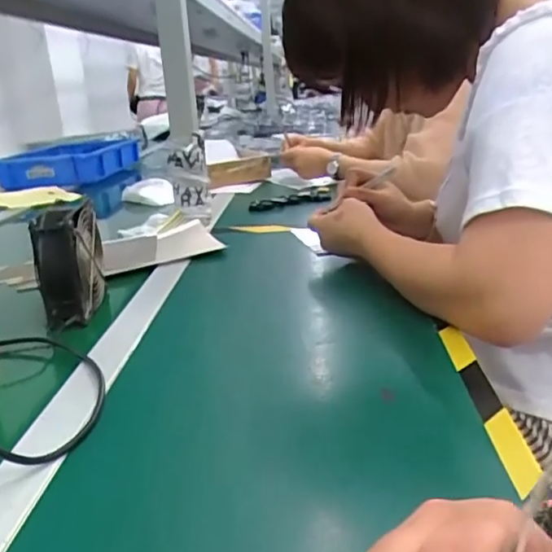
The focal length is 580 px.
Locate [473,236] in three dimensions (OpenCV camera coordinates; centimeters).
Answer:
(17.4, -3.5, 51.6)

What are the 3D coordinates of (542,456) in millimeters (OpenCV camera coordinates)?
(297, 201, 651)

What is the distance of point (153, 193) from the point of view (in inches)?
52.84

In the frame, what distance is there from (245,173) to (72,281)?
0.86 m

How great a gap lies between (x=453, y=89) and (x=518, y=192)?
0.980 feet

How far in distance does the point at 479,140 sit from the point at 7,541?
50.0 cm

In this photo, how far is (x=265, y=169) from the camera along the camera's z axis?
4.864 feet

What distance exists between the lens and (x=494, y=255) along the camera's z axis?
49.0 centimetres

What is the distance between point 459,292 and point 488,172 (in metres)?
0.11

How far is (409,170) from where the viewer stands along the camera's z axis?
1160mm

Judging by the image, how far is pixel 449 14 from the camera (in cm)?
57.2

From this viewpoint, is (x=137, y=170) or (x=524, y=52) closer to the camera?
(x=524, y=52)

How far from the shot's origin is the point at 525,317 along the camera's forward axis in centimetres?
51.0

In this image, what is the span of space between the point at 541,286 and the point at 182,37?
0.67 meters

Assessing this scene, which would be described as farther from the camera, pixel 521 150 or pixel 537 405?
pixel 537 405

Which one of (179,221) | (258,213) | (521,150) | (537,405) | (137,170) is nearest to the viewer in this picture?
(521,150)

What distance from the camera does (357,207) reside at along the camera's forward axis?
2.390ft

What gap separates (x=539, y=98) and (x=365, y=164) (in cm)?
80.5

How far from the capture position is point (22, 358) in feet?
1.99

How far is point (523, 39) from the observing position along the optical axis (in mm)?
552

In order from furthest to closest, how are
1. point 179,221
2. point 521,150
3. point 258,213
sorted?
point 258,213
point 179,221
point 521,150

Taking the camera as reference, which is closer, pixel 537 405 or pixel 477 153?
pixel 477 153

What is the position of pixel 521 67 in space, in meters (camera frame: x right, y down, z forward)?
(0.222, -0.188, 0.529)
